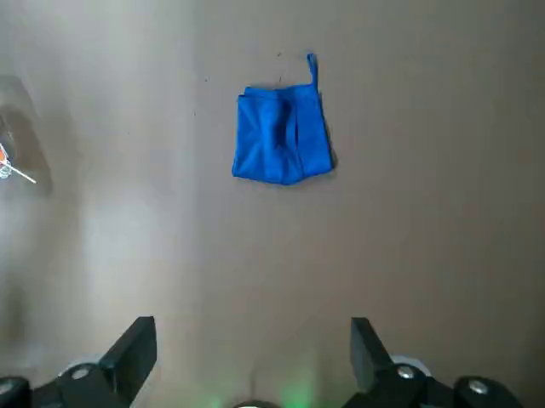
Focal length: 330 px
**Question:** Sideways and up-down adjustment to point the claw at the cloth located at (283, 144)? Measure in millimeters.
**Answer:** Right: 22 mm / up: 108 mm.

**Question:** The cloth located at (283, 144): still ahead of the fingertips after they advance 800 mm in the direction they face?
**Answer:** No.

